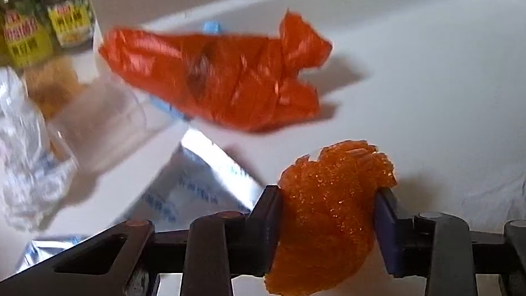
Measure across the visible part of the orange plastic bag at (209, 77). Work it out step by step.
True size ~ 13.6 cm
Endpoints: (130, 85), (320, 66)
Apparent size = sqrt((320 - 130)**2 + (85 - 66)**2) = 191 px
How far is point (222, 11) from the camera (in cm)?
34.8
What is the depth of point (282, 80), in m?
0.27
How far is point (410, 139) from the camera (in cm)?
26.9
